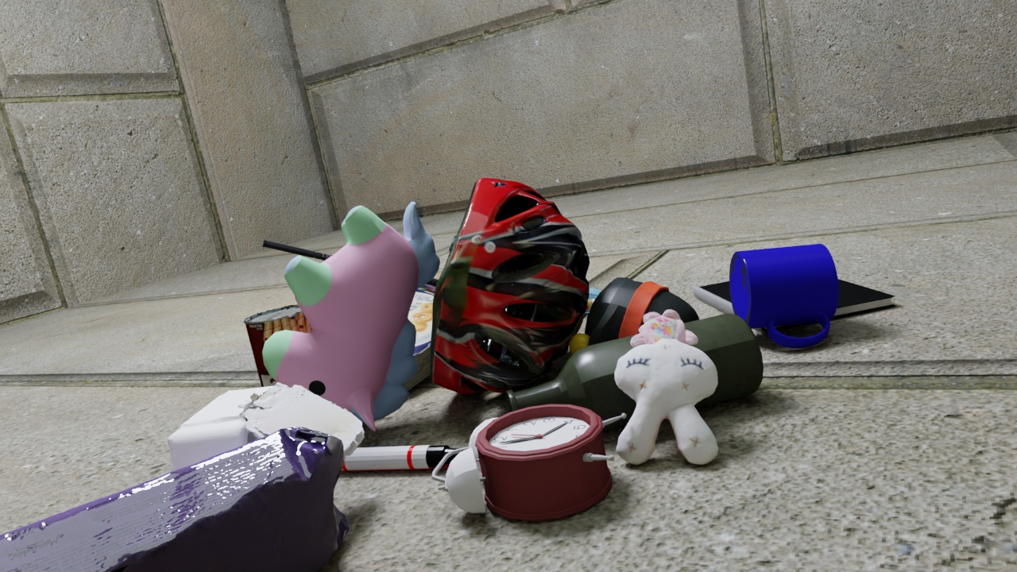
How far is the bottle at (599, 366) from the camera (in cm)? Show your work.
Edges: (509, 408), (759, 348)
True size ≈ 21.3 cm
Apparent size = √((759 - 509)² + (408 - 348)²) = 257 px
Focal length ≈ 730 px
Distance from the camera = focal length × true size / apparent size = 730 × 21.3 / 257 = 60.5 cm
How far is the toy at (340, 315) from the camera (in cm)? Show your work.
Edges: (411, 202), (351, 412)
True size ≈ 21.0 cm
Apparent size = √((411 - 351)² + (412 - 202)²) = 218 px
Distance from the camera = focal length × true size / apparent size = 730 × 21.0 / 218 = 70.3 cm
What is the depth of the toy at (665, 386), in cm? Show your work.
Edges: (645, 313), (644, 462)
True size ≈ 11.2 cm
Apparent size = √((645 - 644)² + (462 - 313)²) = 149 px
Distance from the camera = focal length × true size / apparent size = 730 × 11.2 / 149 = 54.9 cm
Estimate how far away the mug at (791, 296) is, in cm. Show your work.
Edges: (730, 294), (839, 294)
True size ≈ 10.9 cm
Apparent size = 839 - 730 = 109 px
Distance from the camera = focal length × true size / apparent size = 730 × 10.9 / 109 = 73.0 cm
